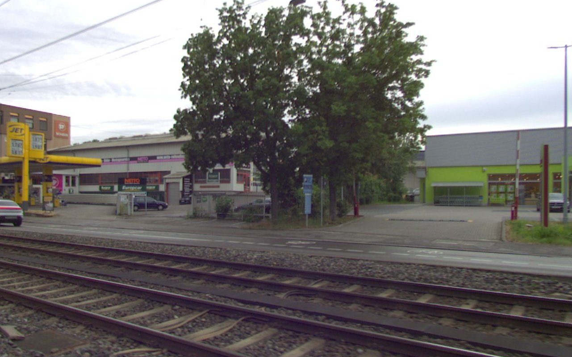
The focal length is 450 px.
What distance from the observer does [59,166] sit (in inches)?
1740

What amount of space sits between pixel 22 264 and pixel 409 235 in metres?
15.4

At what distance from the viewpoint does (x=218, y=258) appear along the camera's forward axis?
11.3 m

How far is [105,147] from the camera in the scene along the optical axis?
73752 mm

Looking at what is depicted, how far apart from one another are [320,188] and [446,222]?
693cm

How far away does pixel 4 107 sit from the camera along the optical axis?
70649mm

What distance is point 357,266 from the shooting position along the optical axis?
9768 millimetres

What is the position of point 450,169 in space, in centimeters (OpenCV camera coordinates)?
(1773, -88, 5131)

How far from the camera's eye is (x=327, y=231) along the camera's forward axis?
21924mm

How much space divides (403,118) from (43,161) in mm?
35796

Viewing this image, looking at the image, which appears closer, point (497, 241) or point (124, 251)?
point (124, 251)

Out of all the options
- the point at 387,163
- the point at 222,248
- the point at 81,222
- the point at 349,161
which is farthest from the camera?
the point at 387,163

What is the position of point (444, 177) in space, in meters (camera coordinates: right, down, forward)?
(17.15, -0.06, 51.53)

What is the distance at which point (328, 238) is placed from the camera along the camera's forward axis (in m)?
19.2

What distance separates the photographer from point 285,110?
24.3 meters

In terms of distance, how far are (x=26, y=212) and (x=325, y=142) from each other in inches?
702

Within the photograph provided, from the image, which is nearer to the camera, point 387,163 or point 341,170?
point 341,170

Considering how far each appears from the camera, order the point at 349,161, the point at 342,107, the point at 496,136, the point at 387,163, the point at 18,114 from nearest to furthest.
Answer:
the point at 342,107
the point at 349,161
the point at 387,163
the point at 496,136
the point at 18,114

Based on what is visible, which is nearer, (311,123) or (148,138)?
(311,123)

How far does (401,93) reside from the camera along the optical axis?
78.3 feet

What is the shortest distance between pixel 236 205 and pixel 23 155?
21592 millimetres

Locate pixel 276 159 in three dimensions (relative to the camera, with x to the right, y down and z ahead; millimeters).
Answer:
(-593, -1052, 25425)

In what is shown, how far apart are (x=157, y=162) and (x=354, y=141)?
165 ft
